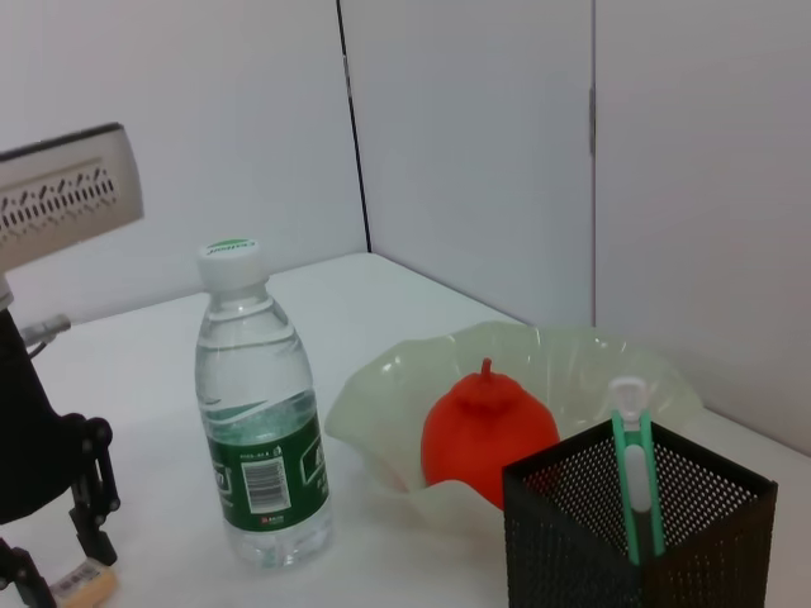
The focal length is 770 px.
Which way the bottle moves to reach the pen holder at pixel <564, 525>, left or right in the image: right.
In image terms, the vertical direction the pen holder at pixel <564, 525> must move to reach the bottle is up.
